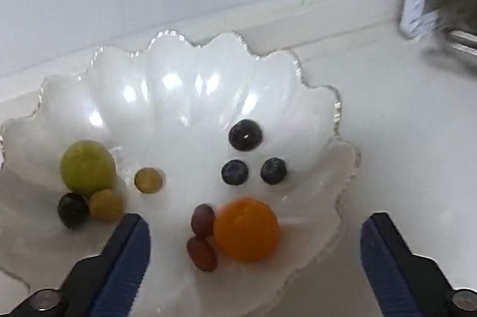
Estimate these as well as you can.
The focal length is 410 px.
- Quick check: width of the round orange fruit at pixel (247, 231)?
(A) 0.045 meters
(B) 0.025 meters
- (A)
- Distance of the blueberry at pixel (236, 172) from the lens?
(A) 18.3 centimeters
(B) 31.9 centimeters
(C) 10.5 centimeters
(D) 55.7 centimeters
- (B)
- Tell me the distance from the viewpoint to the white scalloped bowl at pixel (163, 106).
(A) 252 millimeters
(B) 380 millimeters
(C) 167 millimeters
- (B)
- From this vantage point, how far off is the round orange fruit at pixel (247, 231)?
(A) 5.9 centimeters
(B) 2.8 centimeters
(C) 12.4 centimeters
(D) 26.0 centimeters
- (D)
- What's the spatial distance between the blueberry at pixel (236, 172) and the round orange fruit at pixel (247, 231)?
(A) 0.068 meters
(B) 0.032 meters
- (A)
